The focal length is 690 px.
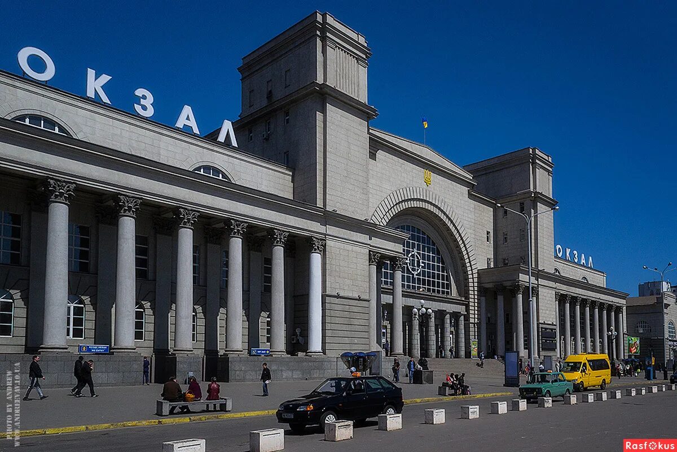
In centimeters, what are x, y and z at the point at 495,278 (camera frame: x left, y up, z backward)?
(-1647, -549, -7300)

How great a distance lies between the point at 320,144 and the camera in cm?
4794

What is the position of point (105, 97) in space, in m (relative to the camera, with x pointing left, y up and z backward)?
(12.85, 7.09, -38.31)

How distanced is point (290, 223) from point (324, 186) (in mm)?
4619

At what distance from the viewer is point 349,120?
50594mm

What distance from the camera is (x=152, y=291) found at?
40.3m

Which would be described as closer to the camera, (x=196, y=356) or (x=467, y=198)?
(x=196, y=356)

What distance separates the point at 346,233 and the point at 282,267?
21.4 ft

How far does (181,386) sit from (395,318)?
21926 mm

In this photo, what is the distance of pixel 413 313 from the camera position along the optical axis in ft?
206

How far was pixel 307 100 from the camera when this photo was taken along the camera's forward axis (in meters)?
48.6

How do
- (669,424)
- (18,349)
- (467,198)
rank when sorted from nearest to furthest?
(669,424) < (18,349) < (467,198)

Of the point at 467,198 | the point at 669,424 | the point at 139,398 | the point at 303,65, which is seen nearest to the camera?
the point at 669,424

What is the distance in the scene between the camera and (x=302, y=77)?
4966cm

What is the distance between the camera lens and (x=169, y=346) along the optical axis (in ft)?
133

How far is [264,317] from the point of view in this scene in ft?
152

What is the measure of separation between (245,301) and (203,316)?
330 cm

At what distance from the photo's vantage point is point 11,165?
30859mm

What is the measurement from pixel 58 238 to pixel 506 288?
52434mm

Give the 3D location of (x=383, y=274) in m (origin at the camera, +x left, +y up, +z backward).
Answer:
(-4.00, -4.25, -61.06)

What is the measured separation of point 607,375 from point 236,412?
99.4ft

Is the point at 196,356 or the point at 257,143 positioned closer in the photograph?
the point at 196,356

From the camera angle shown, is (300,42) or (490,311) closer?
(300,42)
